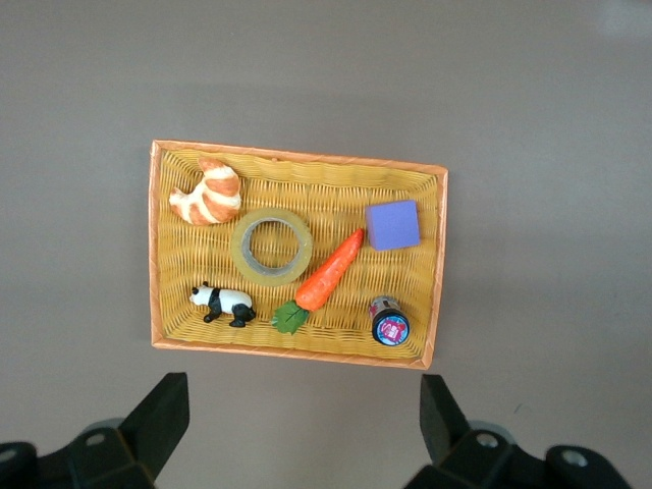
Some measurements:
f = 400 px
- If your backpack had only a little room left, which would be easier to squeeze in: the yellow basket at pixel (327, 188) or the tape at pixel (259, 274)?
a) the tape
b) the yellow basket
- a)
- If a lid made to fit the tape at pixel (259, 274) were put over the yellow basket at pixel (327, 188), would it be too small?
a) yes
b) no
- a)
